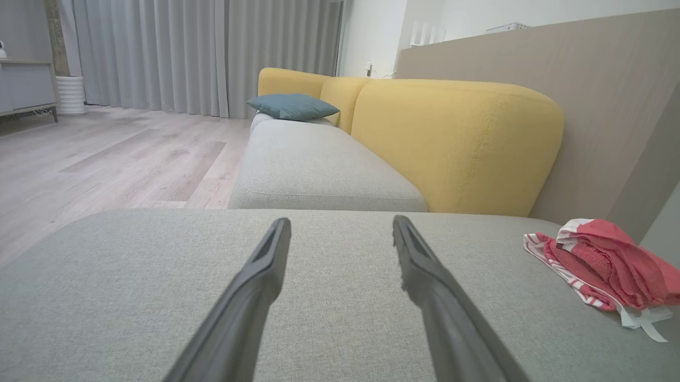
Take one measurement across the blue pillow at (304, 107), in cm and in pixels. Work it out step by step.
Real size ≈ 56.5 cm
Endpoints: (253, 107), (334, 107)
Size in the image = 334 - 253 = 81 px
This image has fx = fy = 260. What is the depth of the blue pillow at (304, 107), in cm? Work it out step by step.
Depth = focal length × real size / size in the image = 260 × 56.5 / 81 = 181.4 cm
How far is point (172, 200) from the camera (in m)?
1.215
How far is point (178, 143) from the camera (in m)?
2.079
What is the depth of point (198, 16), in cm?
298.2
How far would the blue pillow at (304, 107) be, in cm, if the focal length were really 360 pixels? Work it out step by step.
Depth = focal length × real size / size in the image = 360 × 56.5 / 81 = 251.1 cm
